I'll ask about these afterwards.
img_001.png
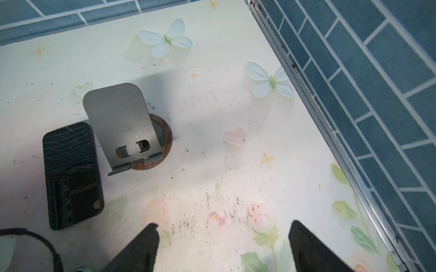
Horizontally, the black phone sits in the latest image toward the left.
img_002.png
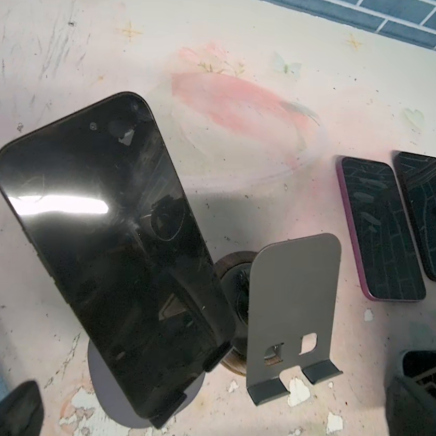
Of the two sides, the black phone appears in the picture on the left.
